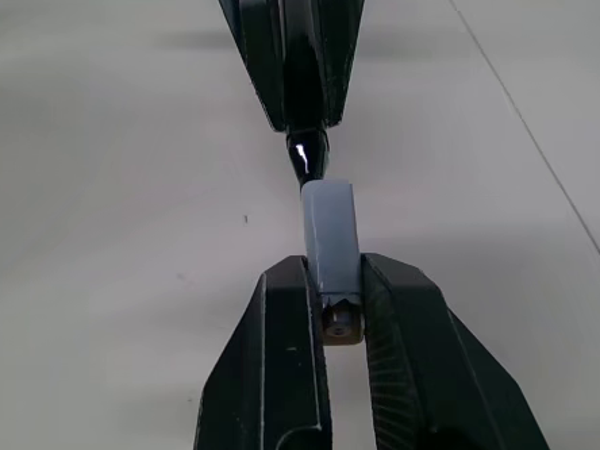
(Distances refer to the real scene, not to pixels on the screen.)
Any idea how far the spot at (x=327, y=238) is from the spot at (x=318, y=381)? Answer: around 0.038 m
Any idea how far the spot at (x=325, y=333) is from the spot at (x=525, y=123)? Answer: around 0.225 m
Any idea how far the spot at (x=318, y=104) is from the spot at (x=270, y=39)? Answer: around 0.019 m
